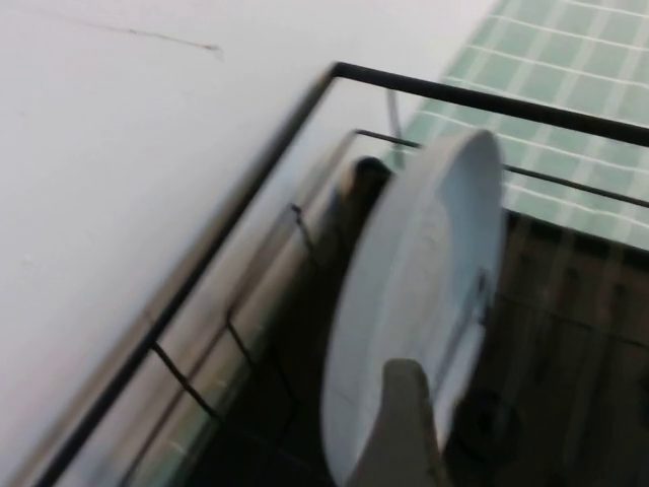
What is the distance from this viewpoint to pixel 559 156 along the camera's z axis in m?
0.523

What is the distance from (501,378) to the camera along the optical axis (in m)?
0.408

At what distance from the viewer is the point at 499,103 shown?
1.211 feet

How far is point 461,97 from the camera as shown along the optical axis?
1.245ft

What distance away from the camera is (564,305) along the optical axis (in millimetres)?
443

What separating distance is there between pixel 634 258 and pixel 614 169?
0.086 meters

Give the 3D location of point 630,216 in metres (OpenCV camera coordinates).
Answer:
(0.235, -0.026, 0.483)

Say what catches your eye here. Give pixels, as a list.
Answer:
- plate (416, 275)

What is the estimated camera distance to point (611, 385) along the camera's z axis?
40.4cm

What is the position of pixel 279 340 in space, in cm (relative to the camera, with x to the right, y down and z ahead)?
(-3.4, 6.4, 43.5)

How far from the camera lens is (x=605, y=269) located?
45.9cm

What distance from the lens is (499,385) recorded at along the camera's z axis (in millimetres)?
405
